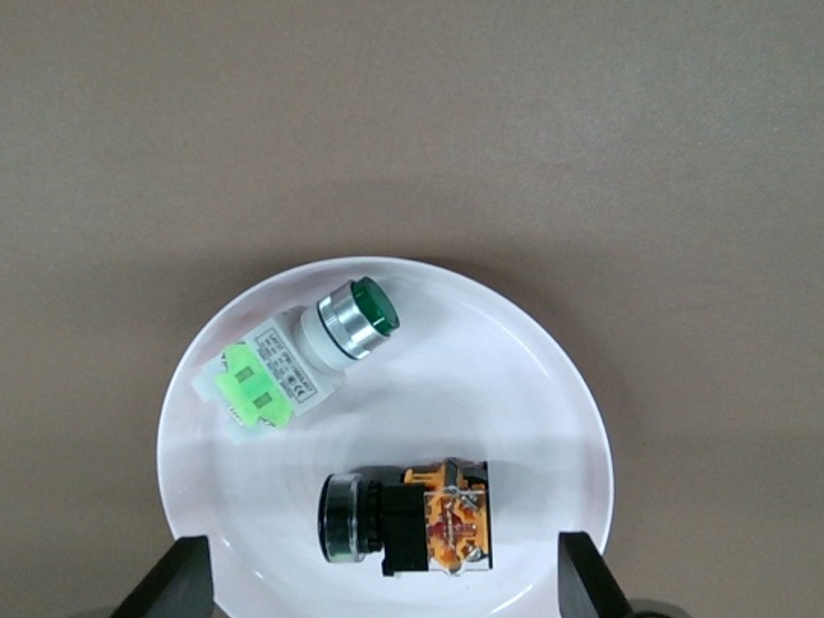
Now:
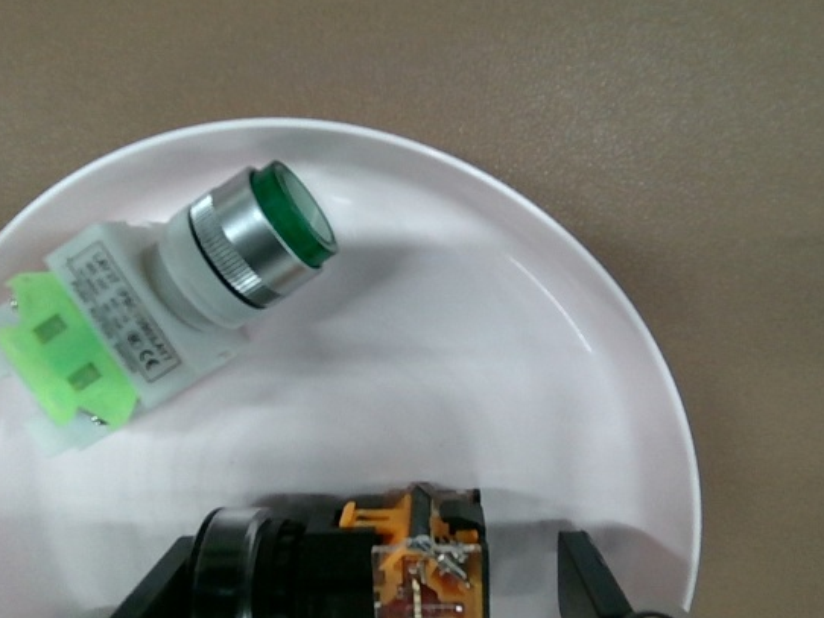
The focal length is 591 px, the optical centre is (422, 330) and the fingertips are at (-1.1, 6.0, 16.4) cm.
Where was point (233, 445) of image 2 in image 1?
[340, 435]
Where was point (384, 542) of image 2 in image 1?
[430, 490]
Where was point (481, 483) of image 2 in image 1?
[487, 456]
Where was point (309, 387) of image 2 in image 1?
[384, 401]
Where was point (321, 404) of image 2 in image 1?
[391, 410]
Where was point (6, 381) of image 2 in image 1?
[213, 402]
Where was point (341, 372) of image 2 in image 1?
[402, 392]
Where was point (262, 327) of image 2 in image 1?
[354, 366]
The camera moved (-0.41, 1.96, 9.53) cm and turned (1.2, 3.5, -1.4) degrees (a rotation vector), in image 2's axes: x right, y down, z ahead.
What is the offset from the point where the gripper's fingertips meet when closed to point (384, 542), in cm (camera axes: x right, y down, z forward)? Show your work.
Match in image 1: (430, 490)
Lens distortion: small
With the camera's turn undone = (430, 490) rotated by (-1.2, -3.5, 1.4) degrees = (390, 503)
Shift in y = 503 - 542 = -39 px
Pixels from centre = 503 - 330 = 173 px
Depth = (focal length · move down - pixels from centre · move ahead) / shift = (591 · 1.96 - 173 · 9.53) / (-39) = (1158.36 - 1648.69) / (-39) = -490.33 / (-39) = 12.6 cm
Right of the camera = (x - centre x) · depth / focal length = (384 - 422) · 12.6 / 591 = -0.8 cm
Down from the camera = (y - centre y) · depth / focal length = (542 - 330) · 12.6 / 591 = 4.5 cm
From the fingertips = (right, down, depth) - fingertips = (-0.8, 4.5, 12.6) - (-1.1, 6.0, 16.4) = (0.3, -1.5, -3.8) cm
Between the fingers? no
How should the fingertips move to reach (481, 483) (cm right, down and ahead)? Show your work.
Match in image 1: (487, 456)
Lens distortion: small
With the camera's turn undone = (487, 456) rotated by (-1.2, -3.5, 1.4) degrees = (448, 469)
Shift in x = 448 - 481 = -33 px
Pixels from centre = 448 - 422 = 26 px
Depth = (focal length · move right - pixels from centre · move ahead) / shift = (591 · (-0.41) - 26 · 9.53) / (-33) = (-242.31 - 247.78) / (-33) = -490.09 / (-33) = 14.9 cm
Right of the camera = (x - centre x) · depth / focal length = (481 - 422) · 14.9 / 591 = 1.5 cm
Down from the camera = (y - centre y) · depth / focal length = (483 - 330) · 14.9 / 591 = 3.9 cm
From the fingertips = (right, down, depth) - fingertips = (1.5, 3.9, 14.9) - (-1.1, 6.0, 16.4) = (2.6, -2.1, -1.5) cm
Between the fingers? no
